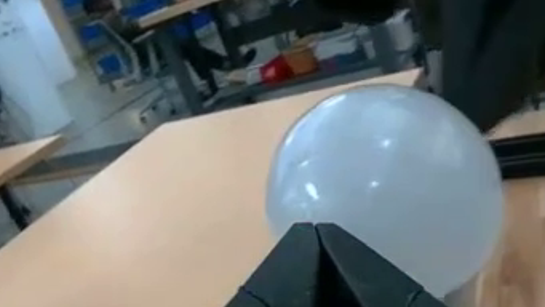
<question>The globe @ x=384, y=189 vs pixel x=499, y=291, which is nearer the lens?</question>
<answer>The globe @ x=384, y=189</answer>
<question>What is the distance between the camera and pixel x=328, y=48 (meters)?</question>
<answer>2.701 meters</answer>
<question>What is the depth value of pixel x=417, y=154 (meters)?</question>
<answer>0.113 meters</answer>
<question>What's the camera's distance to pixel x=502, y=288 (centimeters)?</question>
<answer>46.0 centimeters</answer>
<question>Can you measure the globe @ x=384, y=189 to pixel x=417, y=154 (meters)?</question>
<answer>0.011 meters</answer>
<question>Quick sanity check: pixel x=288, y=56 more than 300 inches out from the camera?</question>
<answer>No</answer>
